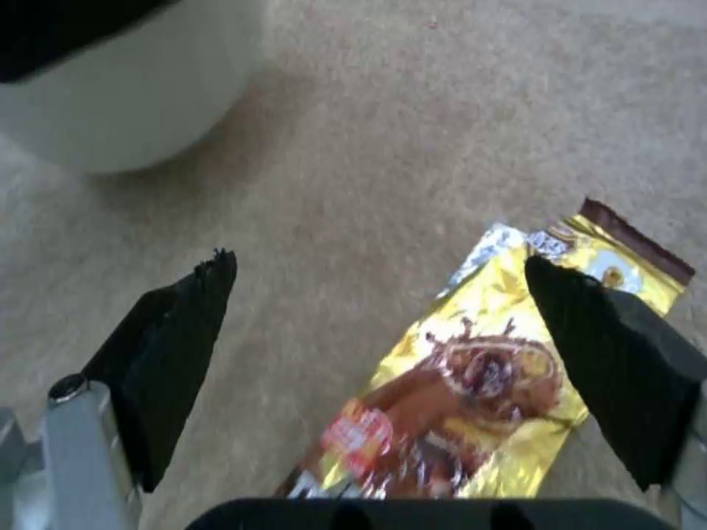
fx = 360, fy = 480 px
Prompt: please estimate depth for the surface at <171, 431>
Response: It's about 8.4 cm away.

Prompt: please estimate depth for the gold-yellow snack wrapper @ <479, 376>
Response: It's about 15.5 cm away.

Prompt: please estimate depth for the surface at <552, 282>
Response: It's about 11.0 cm away.

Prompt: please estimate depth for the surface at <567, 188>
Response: It's about 22.4 cm away.

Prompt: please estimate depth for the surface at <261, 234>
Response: It's about 22.3 cm away.

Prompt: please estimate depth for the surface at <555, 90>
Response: It's about 28.2 cm away.

